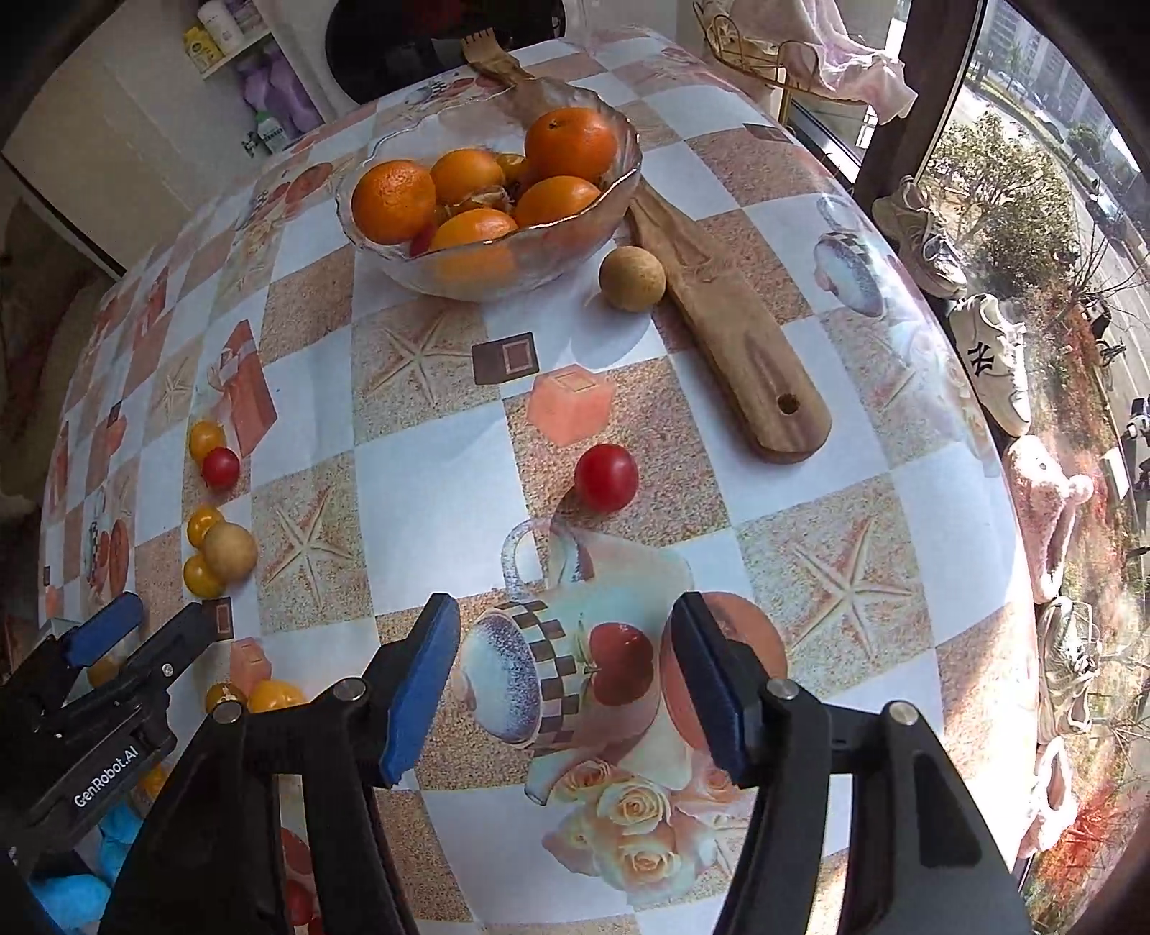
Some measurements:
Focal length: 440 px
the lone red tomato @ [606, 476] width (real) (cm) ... 1.9
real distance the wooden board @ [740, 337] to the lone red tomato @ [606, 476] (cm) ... 7.2
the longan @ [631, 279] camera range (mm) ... 143
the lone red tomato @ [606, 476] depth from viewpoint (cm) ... 12.8
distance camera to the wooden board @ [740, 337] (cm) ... 14.1
